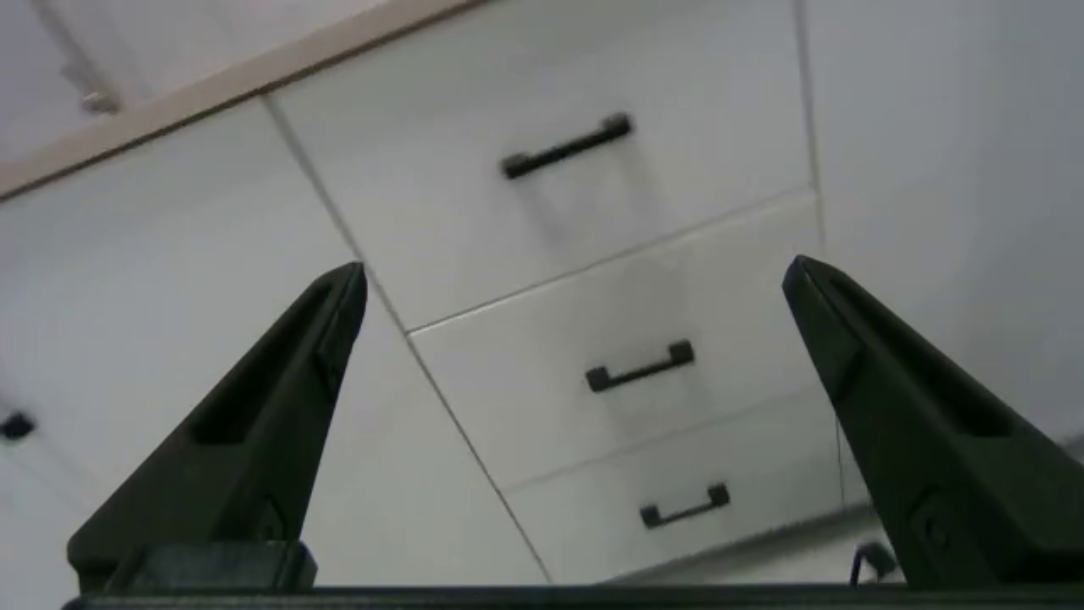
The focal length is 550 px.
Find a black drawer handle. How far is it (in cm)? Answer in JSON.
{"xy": [520, 163], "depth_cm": 40.7}
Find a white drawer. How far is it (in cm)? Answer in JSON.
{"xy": [766, 451], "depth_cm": 59.5}
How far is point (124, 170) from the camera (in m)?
0.393
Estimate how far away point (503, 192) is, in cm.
43.1
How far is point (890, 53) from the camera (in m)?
0.413
